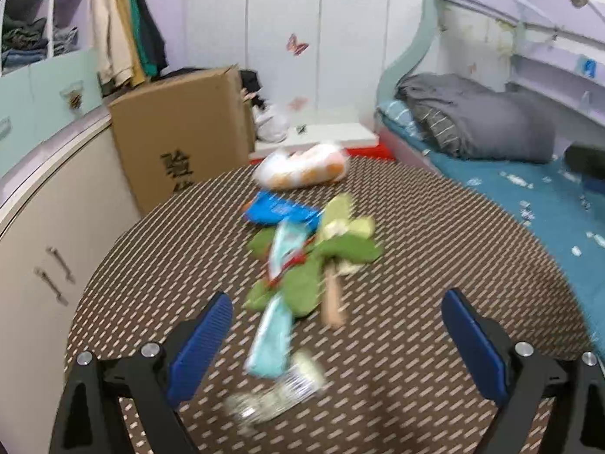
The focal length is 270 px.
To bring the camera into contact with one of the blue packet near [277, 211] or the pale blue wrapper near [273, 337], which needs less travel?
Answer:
the pale blue wrapper
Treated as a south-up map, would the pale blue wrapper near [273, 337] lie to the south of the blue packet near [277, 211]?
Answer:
no
